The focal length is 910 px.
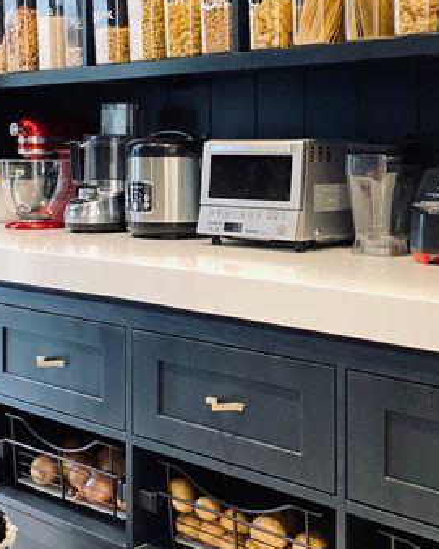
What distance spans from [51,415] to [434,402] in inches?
36.9

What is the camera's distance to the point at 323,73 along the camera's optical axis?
215cm

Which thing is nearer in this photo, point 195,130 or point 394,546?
point 394,546

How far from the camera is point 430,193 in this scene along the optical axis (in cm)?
167

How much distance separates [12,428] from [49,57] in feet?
3.20

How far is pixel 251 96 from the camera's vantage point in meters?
2.31

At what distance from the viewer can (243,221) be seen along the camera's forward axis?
1924 millimetres

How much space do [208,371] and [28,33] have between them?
1310mm

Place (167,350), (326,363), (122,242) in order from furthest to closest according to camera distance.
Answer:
(122,242) → (167,350) → (326,363)

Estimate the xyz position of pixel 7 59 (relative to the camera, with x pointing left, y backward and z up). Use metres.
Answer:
(0.60, -2.56, 0.61)

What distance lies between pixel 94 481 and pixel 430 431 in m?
0.88

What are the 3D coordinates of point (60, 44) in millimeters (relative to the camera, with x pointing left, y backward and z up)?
(425, -2425, 616)

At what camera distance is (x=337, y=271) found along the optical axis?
1.56 metres

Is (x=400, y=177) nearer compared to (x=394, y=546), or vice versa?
(x=394, y=546)

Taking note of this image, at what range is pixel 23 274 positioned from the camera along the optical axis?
1.94 m

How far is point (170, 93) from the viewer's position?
252 centimetres

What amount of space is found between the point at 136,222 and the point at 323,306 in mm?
871

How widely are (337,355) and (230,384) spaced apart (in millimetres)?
249

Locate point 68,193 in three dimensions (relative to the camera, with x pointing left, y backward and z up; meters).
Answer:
(0.42, -2.55, 0.23)

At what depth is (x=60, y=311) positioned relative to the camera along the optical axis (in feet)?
6.22

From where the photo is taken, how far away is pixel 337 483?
4.71ft

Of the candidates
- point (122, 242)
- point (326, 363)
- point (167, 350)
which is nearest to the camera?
point (326, 363)
